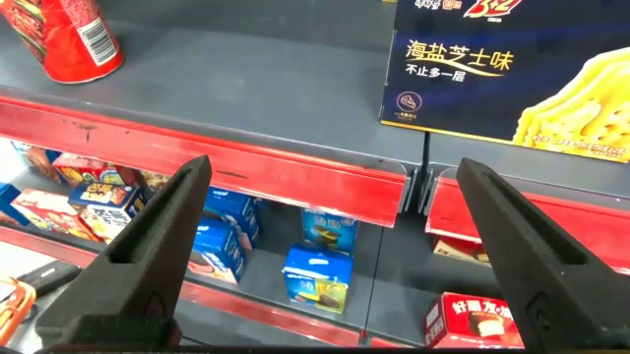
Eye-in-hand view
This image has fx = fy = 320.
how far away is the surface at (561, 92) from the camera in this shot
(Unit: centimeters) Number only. 18.9
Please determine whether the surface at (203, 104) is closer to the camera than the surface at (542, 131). no
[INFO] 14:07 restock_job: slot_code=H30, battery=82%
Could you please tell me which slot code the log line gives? The slot code in the log line is H30.
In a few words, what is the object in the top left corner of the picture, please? A red can with a barcode
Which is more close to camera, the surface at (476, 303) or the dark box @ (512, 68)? dark box @ (512, 68)
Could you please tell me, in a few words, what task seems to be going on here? Handling packaged groceries on shelves
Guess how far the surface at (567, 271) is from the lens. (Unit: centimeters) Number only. 7.4
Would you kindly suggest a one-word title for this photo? Shelves
